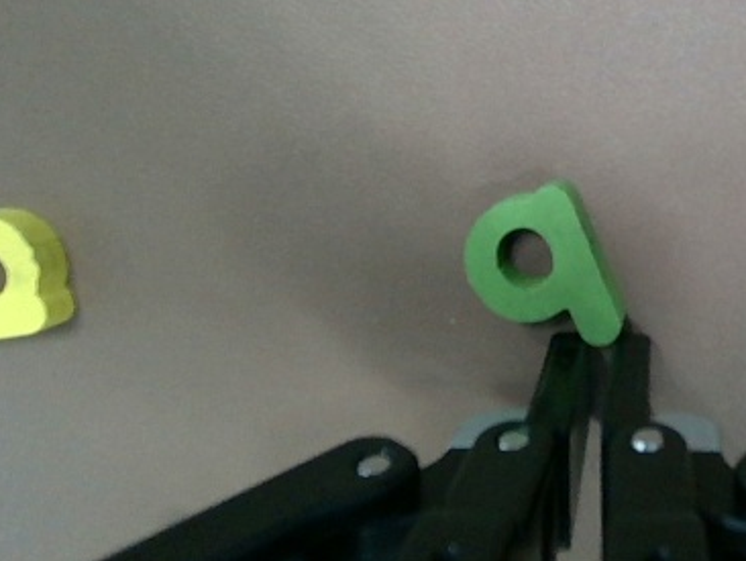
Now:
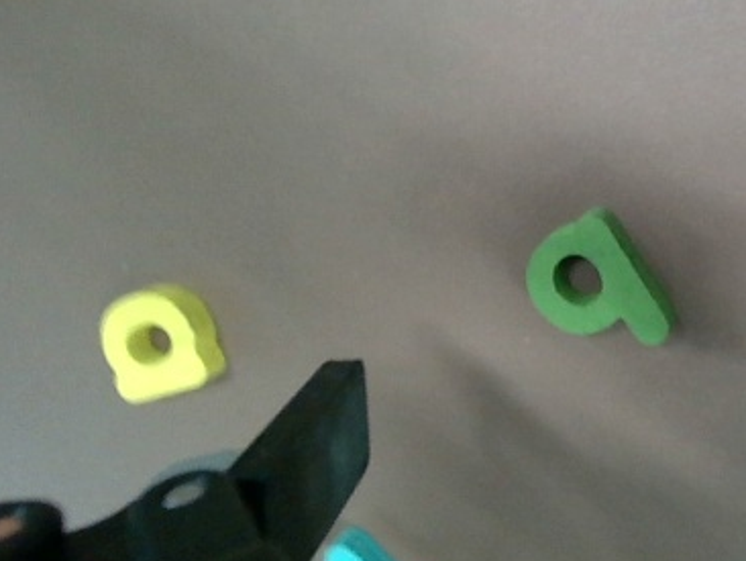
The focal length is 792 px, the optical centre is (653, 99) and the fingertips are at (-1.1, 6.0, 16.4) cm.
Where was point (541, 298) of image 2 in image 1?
[478, 274]
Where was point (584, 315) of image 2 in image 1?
[525, 300]
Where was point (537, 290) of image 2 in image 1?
[474, 264]
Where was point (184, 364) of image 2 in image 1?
[19, 304]
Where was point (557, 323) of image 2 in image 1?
[492, 305]
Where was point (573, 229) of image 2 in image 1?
[530, 200]
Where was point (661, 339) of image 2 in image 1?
[609, 339]
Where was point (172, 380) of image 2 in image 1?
[3, 323]
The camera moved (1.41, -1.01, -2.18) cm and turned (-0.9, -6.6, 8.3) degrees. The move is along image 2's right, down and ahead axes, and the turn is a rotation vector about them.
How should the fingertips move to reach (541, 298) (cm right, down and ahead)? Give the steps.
In image 1: (478, 274)
Lens distortion: small
Without the rotation = (478, 274) rotated by (0.9, 6.6, -8.3) degrees = (597, 275)
Disparity in x = 597 - 541 = 56 px
Pixels from centre = 597 - 653 = -56 px
Depth = (focal length * move right - pixels from centre * move ahead) / disparity = (792 * 1.41 - (-56) * (-2.18)) / 56 = (1116.72 - 122.08) / 56 = 994.64 / 56 = 17.8 cm
Right of the camera = (x - centre x) * depth / focal length = (541 - 653) * 17.8 / 792 = -2.5 cm
Down from the camera = (y - centre y) * depth / focal length = (298 - 99) * 17.8 / 792 = 4.5 cm
Offset = (right, down, depth) - fingertips = (-2.5, 4.5, 17.8) - (-1.1, 6.0, 16.4) = (-1.4, -1.5, 1.4) cm
Would closing now pinch that exact spot? no
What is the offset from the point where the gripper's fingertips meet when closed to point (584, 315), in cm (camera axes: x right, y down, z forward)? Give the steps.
In image 1: (525, 300)
Lens distortion: small
Without the rotation = (525, 300) rotated by (0.9, 6.6, -8.3) degrees = (646, 295)
Disparity in x = 646 - 584 = 62 px
Pixels from centre = 646 - 653 = -7 px
Depth = (focal length * move right - pixels from centre * move ahead) / disparity = (792 * 1.41 - (-7) * (-2.18)) / 62 = (1116.72 - 15.26) / 62 = 1101.46 / 62 = 17.8 cm
Right of the camera = (x - centre x) * depth / focal length = (584 - 653) * 17.8 / 792 = -1.6 cm
Down from the camera = (y - centre y) * depth / focal length = (315 - 99) * 17.8 / 792 = 4.9 cm
Offset = (right, down, depth) - fingertips = (-1.6, 4.9, 17.8) - (-1.1, 6.0, 16.4) = (-0.5, -1.1, 1.4) cm
Would closing now pinch that exact spot? maybe
